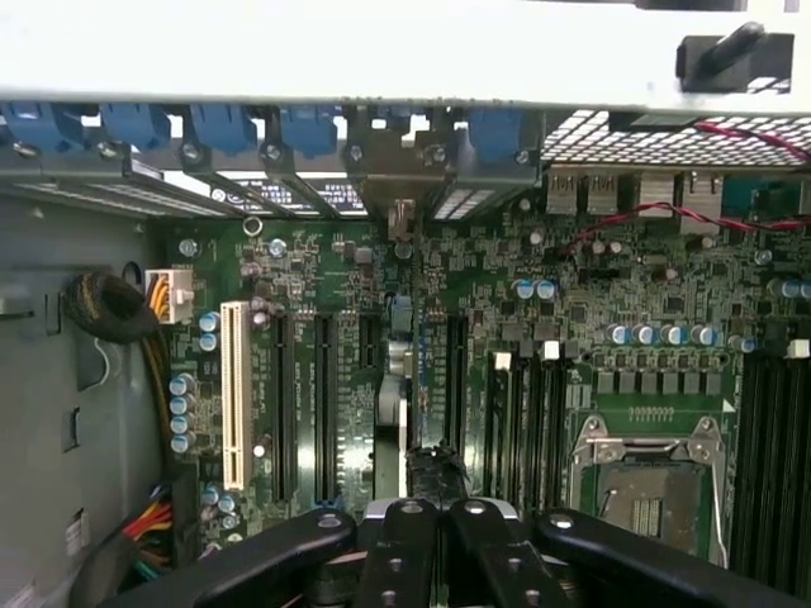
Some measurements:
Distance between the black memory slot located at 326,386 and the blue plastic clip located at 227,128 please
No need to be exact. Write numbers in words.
One hundred forty-eight millimetres
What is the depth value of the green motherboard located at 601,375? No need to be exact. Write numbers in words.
Two hundred thirty-four millimetres
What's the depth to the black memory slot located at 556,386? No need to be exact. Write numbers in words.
Two hundred thirty-six millimetres
